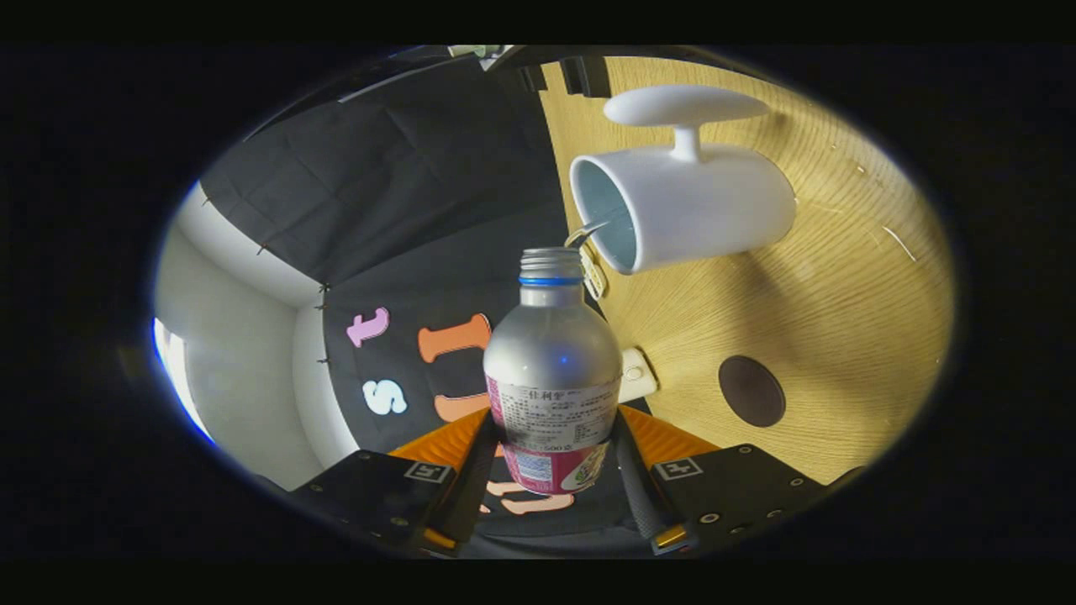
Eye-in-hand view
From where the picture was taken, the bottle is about 3.9 in away.
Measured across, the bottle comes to 2.2 in.
